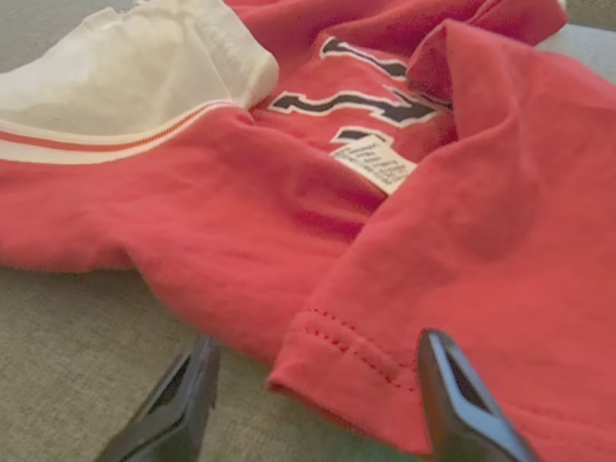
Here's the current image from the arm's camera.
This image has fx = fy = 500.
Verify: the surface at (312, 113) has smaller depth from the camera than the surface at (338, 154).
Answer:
no
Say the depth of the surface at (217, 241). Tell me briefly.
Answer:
About 12.5 cm from the camera.
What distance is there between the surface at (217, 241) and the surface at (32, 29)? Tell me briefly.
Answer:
approx 24.9 cm
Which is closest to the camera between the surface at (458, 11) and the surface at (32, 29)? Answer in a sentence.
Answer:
The closer one is the surface at (458, 11).
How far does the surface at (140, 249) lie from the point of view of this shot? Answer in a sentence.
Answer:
It's roughly 12.0 cm from the lens.
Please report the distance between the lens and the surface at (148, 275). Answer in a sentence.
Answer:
It's 11.8 cm away.
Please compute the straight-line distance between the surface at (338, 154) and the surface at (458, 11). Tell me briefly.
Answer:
About 9.2 cm.
